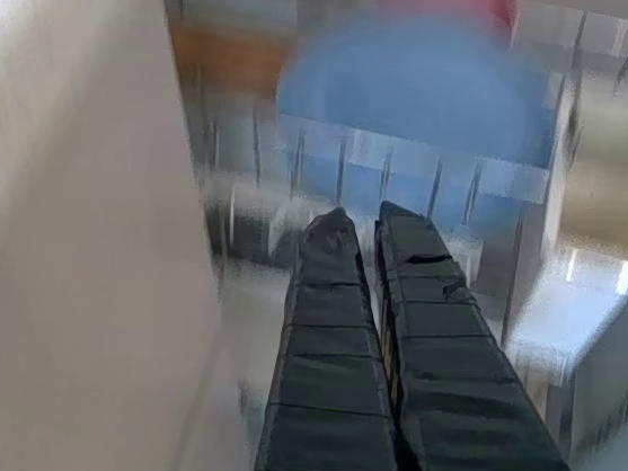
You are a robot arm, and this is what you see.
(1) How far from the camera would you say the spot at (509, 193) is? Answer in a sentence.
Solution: The camera sees the spot at (509, 193) at a depth of 0.543m.
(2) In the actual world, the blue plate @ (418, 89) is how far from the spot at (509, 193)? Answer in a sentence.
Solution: Measured point to point, the blue plate @ (418, 89) and the spot at (509, 193) are 0.106m apart.
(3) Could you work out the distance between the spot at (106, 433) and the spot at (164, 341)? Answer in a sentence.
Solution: Going straight from the spot at (106, 433) to the spot at (164, 341) covers 0.085m.
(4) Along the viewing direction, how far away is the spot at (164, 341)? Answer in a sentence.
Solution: The distance from the camera to the spot at (164, 341) comes out to 0.448m.
